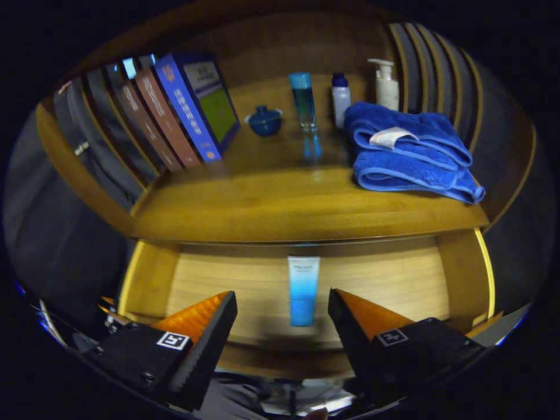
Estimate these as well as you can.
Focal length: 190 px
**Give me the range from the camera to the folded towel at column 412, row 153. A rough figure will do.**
Roughly 0.16 m

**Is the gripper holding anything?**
No, the gripper's jaws are open and nothing is held between them.

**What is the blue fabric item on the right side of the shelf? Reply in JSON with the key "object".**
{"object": "folded towel"}

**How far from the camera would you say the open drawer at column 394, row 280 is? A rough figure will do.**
Roughly 0.22 m

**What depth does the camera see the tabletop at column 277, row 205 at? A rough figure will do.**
Roughly 0.22 m

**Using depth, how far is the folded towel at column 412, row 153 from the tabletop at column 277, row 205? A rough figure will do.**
Roughly 0.17 m

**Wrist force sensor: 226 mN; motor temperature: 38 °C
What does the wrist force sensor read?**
226 mN

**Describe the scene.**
A wooden shelf holds upright books on the left, a small blue lidded bowl, several bottles and folded blue towels on the right. Below it is an open drawer with a blue and white tube inside. The two orange and black jaws of a gripper reach in from the bottom.

